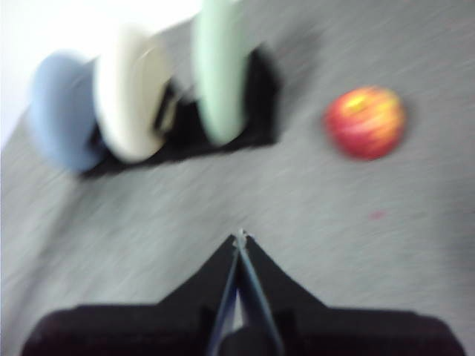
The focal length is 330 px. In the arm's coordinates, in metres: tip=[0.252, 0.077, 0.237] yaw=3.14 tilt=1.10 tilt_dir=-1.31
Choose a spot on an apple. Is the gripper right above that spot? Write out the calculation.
Apple: at (365, 122)
Spot straight below the gripper: (357, 350)
Error right in the image: about 0.061 m
Error up in the image: about 0.187 m
Image right, in the arm's axes = (cos(yaw), sin(yaw)) = (cos(3.14), sin(3.14)) = (-1.000, 0.002)
Image up, in the arm's axes = (-sin(yaw), cos(yaw)) = (-0.002, -1.000)
Move = error right * image right + error up * image up = 0.061 * (-1.000, 0.002) + 0.187 * (-0.002, -1.000) = (-0.061, -0.187) m
Target = tip + move = (0.252, 0.077) + (-0.061, -0.187) = (0.191, -0.110) m
Length of the move = sqrt((-0.061)^2 + (-0.187)^2) = 0.197 m
Lined up (within 0.02 m)? 0.197 >= 0.02, so no
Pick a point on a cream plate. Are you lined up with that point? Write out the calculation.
Cream plate: at (130, 104)
Spot straight below the gripper: (357, 350)
Error right in the image: about -0.202 m
Error up in the image: about 0.278 m
Image right, in the arm's axes = (cos(yaw), sin(yaw)) = (cos(3.14), sin(3.14)) = (-1.000, 0.002)
Image up, in the arm's axes = (-sin(yaw), cos(yaw)) = (-0.002, -1.000)
Move = error right * image right + error up * image up = -0.202 * (-1.000, 0.002) + 0.278 * (-0.002, -1.000) = (0.201, -0.278) m
Target = tip + move = (0.252, 0.077) + (0.201, -0.278) = (0.453, -0.201) m
Length of the move = sqrt(0.201^2 + (-0.278)^2) = 0.343 m
Lined up (within 0.02 m)? 0.343 >= 0.02, so no
